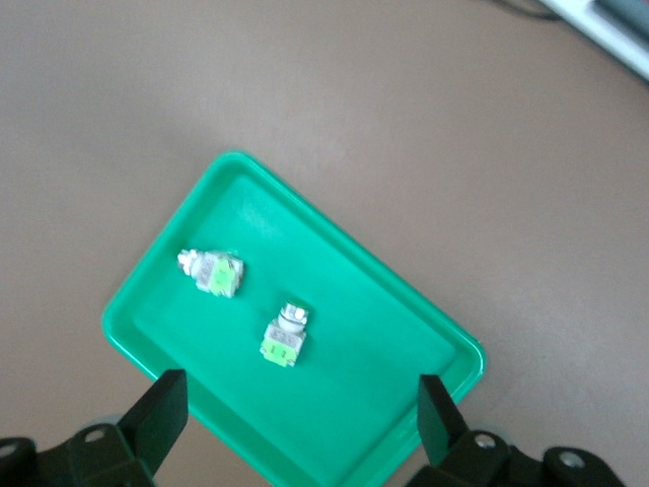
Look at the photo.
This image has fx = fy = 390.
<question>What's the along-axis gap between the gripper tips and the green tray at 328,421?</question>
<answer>about 9.8 inches</answer>
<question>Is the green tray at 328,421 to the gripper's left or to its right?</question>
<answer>right</answer>
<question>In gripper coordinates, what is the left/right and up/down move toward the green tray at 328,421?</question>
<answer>right by 0.4 inches, down by 5.8 inches</answer>
